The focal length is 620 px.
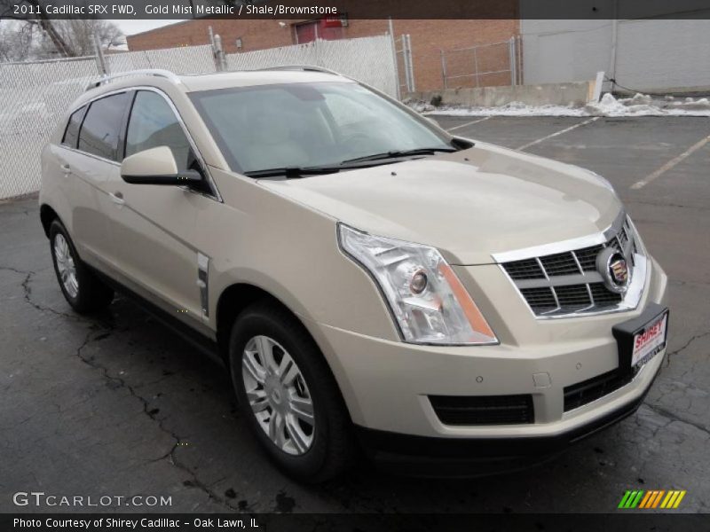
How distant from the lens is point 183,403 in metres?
3.46

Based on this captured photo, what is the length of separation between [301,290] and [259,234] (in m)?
0.39

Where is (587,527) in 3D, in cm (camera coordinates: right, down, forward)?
(89, 100, 238)

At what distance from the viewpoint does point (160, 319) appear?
356 centimetres

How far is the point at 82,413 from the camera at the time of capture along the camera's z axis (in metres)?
3.43

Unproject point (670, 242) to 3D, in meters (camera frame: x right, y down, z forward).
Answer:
(2.84, -0.21, 5.60)

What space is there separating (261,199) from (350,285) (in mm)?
664

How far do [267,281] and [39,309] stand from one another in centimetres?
351

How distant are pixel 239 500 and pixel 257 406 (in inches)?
15.7

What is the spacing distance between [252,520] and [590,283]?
5.34ft

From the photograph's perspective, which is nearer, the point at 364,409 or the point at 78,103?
the point at 364,409

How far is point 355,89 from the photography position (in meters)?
4.02

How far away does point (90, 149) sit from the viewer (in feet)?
13.9

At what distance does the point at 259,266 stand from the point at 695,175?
749 cm

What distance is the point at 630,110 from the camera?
46.6 ft

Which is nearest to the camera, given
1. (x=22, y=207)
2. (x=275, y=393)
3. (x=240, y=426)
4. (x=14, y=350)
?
(x=275, y=393)

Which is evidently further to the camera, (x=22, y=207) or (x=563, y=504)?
(x=22, y=207)

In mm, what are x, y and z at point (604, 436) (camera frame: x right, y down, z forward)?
(1174, 803, 2928)

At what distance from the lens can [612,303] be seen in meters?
2.36

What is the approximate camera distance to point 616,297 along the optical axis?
2377 millimetres

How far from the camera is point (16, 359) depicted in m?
4.19

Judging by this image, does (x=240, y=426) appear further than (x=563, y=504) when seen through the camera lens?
Yes

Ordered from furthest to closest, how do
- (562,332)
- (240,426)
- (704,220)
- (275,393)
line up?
(704,220) → (240,426) → (275,393) → (562,332)
